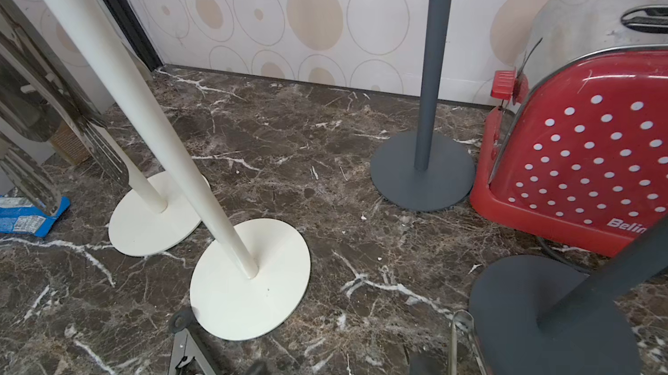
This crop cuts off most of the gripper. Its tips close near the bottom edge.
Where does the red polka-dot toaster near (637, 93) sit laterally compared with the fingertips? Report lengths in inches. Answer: 8.0 inches right
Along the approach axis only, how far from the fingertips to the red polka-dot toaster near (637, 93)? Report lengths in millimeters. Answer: roughly 153 millimeters
